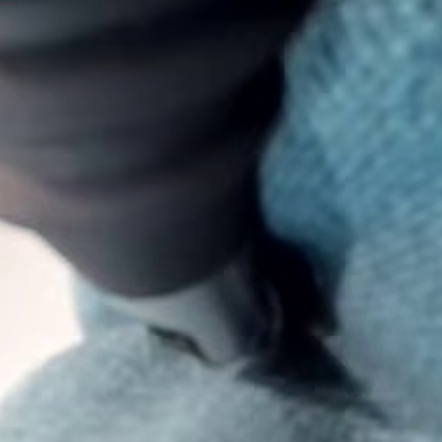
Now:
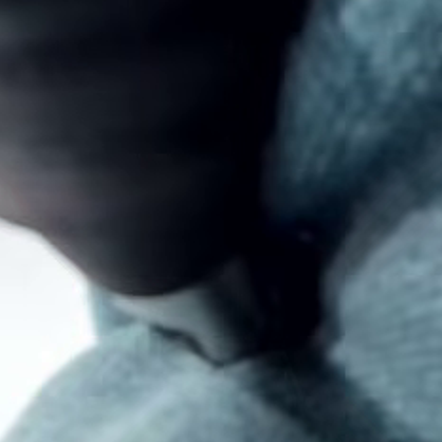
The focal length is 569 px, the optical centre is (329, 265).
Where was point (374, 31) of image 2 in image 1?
moved
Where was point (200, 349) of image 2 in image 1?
on the gripper
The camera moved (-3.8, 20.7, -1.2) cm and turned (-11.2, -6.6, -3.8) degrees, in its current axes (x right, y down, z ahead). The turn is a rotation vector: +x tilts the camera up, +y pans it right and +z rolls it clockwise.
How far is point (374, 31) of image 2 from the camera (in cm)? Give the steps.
In image 1: it moved, so can't triangulate
Depth by eye ≈ 6.6 cm
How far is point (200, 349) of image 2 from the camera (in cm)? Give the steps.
In image 1: it moves with the camera, so can't triangulate
Depth by eye ≈ 9.5 cm
